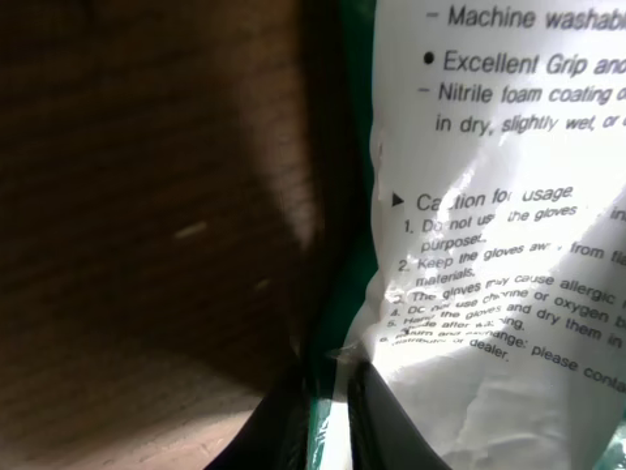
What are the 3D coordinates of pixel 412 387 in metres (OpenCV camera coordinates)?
(0.025, 0.038, 0.105)

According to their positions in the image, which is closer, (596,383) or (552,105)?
(552,105)

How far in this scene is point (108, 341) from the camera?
0.240 ft

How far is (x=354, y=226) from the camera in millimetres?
84

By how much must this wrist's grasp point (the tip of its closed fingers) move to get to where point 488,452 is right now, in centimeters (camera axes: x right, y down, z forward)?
(5.3, 3.3, 3.3)

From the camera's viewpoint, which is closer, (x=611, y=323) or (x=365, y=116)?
(x=365, y=116)

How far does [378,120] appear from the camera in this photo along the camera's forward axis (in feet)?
0.227

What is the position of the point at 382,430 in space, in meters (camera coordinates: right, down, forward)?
(0.011, 0.030, 0.064)

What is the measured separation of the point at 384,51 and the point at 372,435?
5.8 cm

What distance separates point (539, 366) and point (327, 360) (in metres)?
0.064

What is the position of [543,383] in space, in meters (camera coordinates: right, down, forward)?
(0.065, 0.042, 0.116)

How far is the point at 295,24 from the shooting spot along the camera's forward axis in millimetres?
63

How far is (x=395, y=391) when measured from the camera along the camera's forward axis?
10.3 cm

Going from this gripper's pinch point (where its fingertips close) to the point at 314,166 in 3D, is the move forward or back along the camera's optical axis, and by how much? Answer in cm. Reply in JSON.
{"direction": "back", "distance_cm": 2.1}

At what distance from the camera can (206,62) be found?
0.200 feet

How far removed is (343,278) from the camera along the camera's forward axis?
87mm

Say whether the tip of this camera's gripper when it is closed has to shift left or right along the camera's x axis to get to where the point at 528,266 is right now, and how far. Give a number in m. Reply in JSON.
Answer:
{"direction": "right", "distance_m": 0.048}

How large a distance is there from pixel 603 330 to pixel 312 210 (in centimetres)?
8.5

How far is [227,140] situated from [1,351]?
48 millimetres

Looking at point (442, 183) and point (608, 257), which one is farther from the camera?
point (608, 257)

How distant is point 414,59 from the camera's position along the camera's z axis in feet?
0.210

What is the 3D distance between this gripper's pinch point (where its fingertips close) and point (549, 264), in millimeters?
61

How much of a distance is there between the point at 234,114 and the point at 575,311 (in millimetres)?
97

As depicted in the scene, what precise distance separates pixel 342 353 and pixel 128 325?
41 millimetres

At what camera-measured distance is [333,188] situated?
0.256 ft
